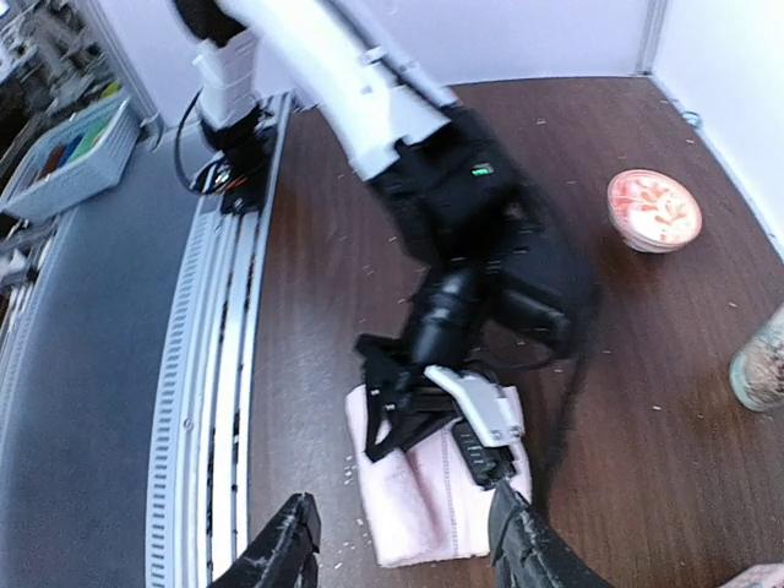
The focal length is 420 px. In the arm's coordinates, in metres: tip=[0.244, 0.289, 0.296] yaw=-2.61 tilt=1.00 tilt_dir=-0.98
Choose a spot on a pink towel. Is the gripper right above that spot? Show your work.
Pink towel: pixel (425, 507)
Going straight down, the gripper lands at: (437, 528)
Error right in the picture ~ -0.009 m
Error up in the picture ~ 0.019 m
Picture right, in the arm's axes = (cos(yaw), sin(yaw)) = (cos(-2.61), sin(-2.61)) = (-0.862, -0.507)
Picture up, in the arm's axes = (-sin(yaw), cos(yaw)) = (0.507, -0.862)
Move = error right * picture right + error up * picture up = -0.009 * (-0.862, -0.507) + 0.019 * (0.507, -0.862) = (0.017, -0.012) m
Goal = tip + move = (0.244, 0.289) + (0.017, -0.012) = (0.261, 0.277) m
Distance to move = sqrt(0.017**2 + (-0.012)**2) = 0.021 m
Lined up (within 0.02 m)? 0.021 >= 0.02, so no
